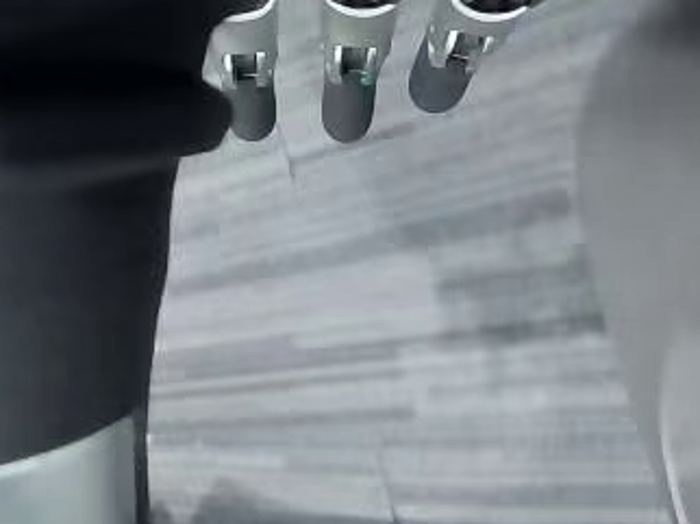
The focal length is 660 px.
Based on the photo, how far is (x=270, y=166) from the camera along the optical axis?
0.705m

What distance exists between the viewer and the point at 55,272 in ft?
0.192

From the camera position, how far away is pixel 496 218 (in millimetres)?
617

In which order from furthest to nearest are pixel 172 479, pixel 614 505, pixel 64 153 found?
pixel 172 479 → pixel 614 505 → pixel 64 153

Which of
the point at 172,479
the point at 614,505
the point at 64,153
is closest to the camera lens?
the point at 64,153

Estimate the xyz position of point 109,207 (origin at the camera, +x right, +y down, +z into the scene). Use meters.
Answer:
(-0.023, -0.005, 0.062)

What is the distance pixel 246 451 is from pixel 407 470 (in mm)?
217

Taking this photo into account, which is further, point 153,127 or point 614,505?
point 614,505

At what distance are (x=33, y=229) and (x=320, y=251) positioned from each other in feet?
2.132

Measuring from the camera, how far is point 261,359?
0.777 metres

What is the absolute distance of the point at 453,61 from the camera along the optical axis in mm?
188

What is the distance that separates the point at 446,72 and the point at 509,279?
0.453m

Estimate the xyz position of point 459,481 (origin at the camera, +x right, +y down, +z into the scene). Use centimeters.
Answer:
(11.3, 23.0, 70.4)

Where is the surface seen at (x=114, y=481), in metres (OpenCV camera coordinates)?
(-0.026, 0.025, 0.071)

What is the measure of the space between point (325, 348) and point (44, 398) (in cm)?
67.9

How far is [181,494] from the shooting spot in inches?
35.35

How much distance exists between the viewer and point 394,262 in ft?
2.202

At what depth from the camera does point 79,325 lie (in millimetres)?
62

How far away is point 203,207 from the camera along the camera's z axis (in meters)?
0.759

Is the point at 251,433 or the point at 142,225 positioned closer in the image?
the point at 142,225

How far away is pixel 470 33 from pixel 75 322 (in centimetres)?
13.9

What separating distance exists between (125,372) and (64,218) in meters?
0.019

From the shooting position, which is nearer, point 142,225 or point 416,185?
point 142,225
